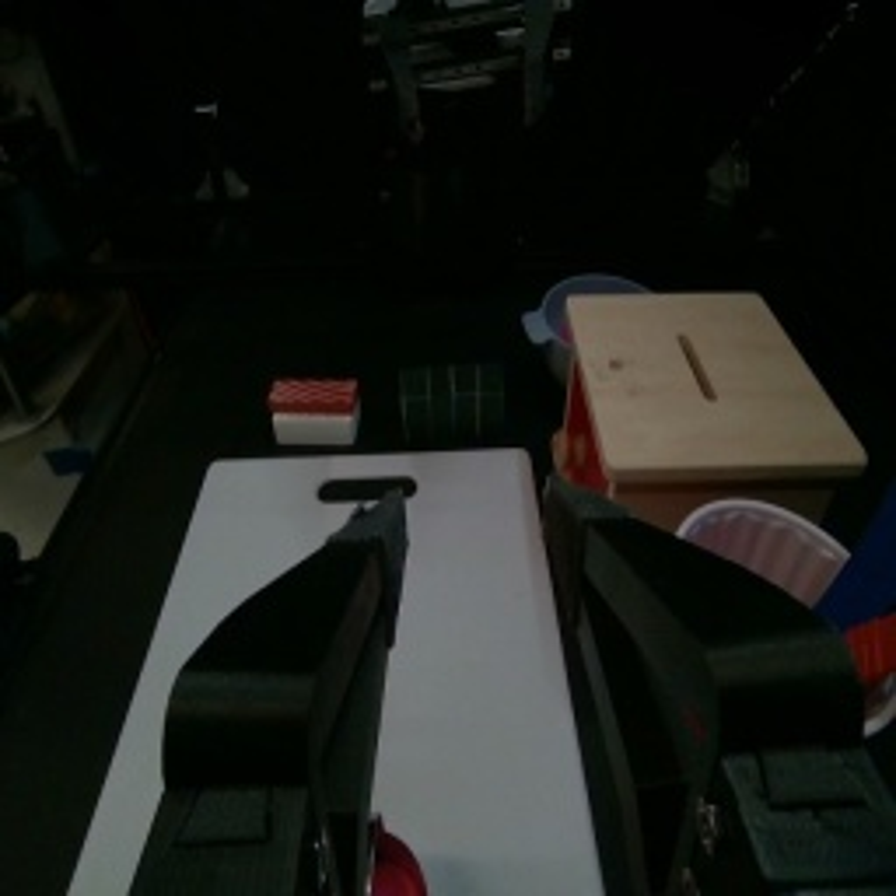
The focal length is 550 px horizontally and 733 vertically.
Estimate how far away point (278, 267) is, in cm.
69.9
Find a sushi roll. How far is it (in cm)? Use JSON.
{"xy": [456, 386], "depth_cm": 46.7}
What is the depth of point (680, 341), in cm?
37.4
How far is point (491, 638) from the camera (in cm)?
35.6
